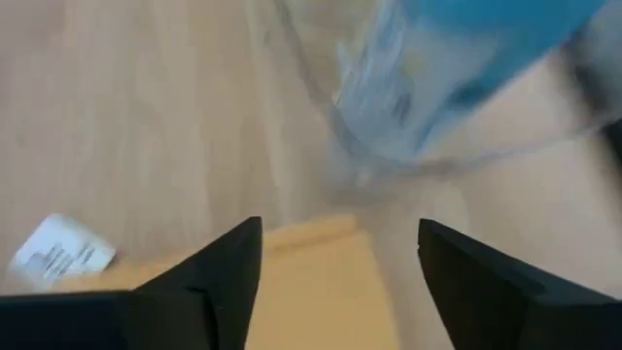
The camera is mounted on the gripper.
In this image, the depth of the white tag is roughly 7.6 inches.
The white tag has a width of 1.7 inches.
